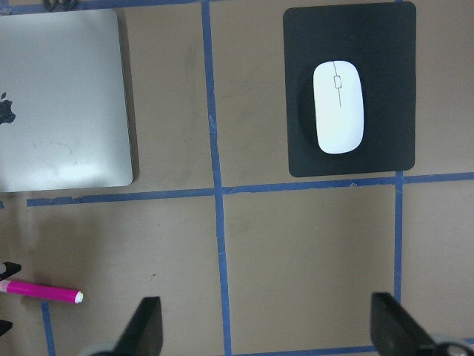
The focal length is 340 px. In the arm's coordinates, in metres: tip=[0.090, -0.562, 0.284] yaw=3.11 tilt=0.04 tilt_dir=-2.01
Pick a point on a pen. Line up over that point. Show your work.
Pen: at (69, 296)
Spot straight below the gripper: (245, 204)
Error right in the picture: about -0.235 m
Error up in the picture: about -0.116 m
Picture right, in the arm's axes = (cos(yaw), sin(yaw)) = (cos(3.11), sin(3.11)) = (-1.000, 0.032)
Picture up, in the arm's axes = (-sin(yaw), cos(yaw)) = (-0.032, -1.000)
Move = error right * picture right + error up * picture up = -0.235 * (-1.000, 0.032) + (-0.116) * (-0.032, -1.000) = (0.239, 0.108) m
New position = tip + move = (0.090, -0.562) + (0.239, 0.108) = (0.329, -0.454) m
Length of the move = sqrt(0.239^2 + 0.108^2) = 0.262 m
Lined up before moving (within 0.02 m)? 0.262 >= 0.02, so no
